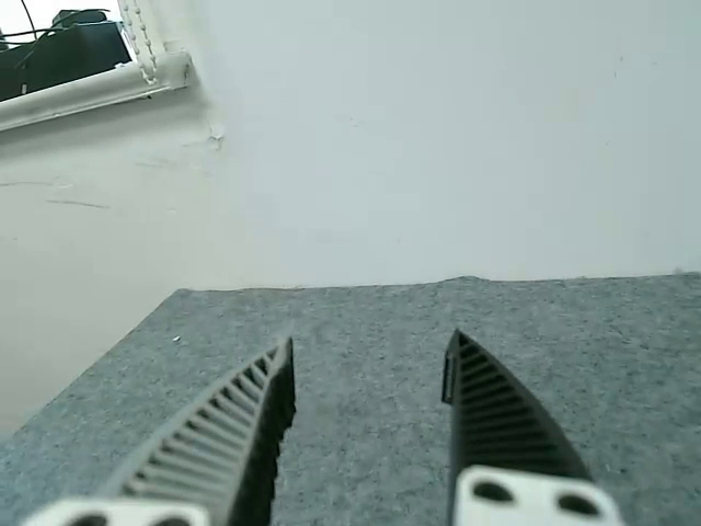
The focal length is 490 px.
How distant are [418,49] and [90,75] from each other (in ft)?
1.037

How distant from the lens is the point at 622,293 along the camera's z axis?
43.8 centimetres

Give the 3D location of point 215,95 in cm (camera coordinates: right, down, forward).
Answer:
(-12.9, -16.3, 48.1)

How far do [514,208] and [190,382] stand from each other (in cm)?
33.8

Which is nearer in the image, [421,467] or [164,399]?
[421,467]

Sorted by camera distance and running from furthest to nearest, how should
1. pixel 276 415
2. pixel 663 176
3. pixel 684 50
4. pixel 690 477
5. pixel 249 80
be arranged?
pixel 249 80
pixel 663 176
pixel 684 50
pixel 690 477
pixel 276 415

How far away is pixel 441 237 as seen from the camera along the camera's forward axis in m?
0.491

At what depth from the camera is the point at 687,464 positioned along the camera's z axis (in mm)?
279

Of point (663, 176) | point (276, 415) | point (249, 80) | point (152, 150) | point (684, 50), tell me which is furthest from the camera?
point (152, 150)

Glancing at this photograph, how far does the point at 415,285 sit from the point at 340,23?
261 millimetres

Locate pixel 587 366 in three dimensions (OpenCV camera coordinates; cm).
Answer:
(17.6, 7.5, 36.6)

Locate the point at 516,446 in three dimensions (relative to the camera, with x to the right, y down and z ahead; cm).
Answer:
(2.9, 3.1, 8.6)

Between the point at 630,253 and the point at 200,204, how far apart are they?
1.428 ft

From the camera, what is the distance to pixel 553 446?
84mm

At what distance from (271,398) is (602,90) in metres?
0.397

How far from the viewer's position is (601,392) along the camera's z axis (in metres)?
0.340

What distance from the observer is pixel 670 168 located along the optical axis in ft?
1.319

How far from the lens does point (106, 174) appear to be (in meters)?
0.566

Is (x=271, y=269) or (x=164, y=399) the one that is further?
(x=271, y=269)

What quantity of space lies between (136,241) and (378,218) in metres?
0.309

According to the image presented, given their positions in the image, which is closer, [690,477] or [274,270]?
[690,477]

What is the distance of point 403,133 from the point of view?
0.452m

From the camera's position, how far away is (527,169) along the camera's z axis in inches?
17.17
